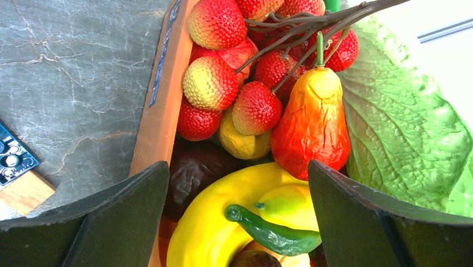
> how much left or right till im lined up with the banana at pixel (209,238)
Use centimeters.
1.7 centimeters to the left.
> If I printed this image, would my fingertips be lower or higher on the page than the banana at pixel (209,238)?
Higher.
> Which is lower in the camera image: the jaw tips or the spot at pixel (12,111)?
The jaw tips.
